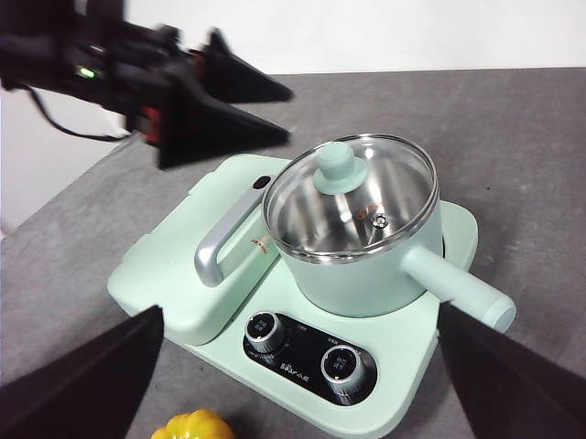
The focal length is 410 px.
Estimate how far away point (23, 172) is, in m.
1.281
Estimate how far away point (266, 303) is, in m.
0.417
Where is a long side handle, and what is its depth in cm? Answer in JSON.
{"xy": [449, 283], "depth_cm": 29.9}
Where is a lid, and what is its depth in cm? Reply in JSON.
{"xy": [354, 196], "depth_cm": 35.2}
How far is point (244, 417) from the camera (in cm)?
39.9
